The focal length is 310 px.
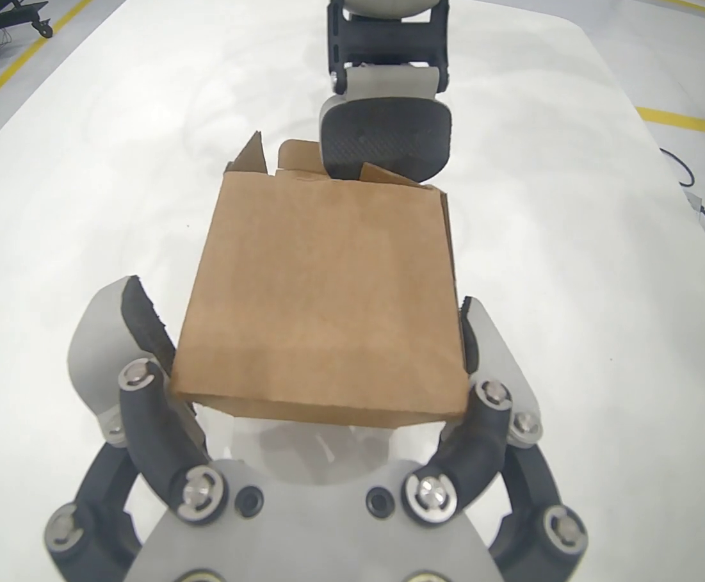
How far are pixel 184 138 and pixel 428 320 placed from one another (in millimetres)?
245

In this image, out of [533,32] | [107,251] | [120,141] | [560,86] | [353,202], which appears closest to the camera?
[353,202]

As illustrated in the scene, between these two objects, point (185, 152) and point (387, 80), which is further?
point (185, 152)

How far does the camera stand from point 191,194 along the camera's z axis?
8.02 inches

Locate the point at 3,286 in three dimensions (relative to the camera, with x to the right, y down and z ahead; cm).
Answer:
(-21.7, -0.3, 15.8)

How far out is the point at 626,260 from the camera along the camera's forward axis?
0.221 m

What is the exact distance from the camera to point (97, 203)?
192 mm

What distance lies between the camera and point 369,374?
8.1 cm

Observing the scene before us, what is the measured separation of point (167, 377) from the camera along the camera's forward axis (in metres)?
0.077

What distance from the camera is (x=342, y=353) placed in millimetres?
82

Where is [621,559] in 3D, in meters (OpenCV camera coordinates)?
(0.125, 0.124, 0.138)

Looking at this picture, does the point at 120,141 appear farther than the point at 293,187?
Yes

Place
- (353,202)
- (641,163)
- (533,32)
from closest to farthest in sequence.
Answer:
(353,202)
(641,163)
(533,32)

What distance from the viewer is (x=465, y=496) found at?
6.4cm

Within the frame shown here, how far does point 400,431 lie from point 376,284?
95 mm

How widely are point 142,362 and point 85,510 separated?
0.034 metres

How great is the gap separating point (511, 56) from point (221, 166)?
340 mm

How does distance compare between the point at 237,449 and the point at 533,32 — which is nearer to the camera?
the point at 237,449

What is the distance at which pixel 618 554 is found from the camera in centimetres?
13.9

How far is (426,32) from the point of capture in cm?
12.3

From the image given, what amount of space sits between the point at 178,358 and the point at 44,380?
5.35 inches

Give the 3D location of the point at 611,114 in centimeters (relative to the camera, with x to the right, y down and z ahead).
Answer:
(25.4, -17.2, 30.3)

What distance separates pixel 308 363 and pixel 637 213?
295 millimetres
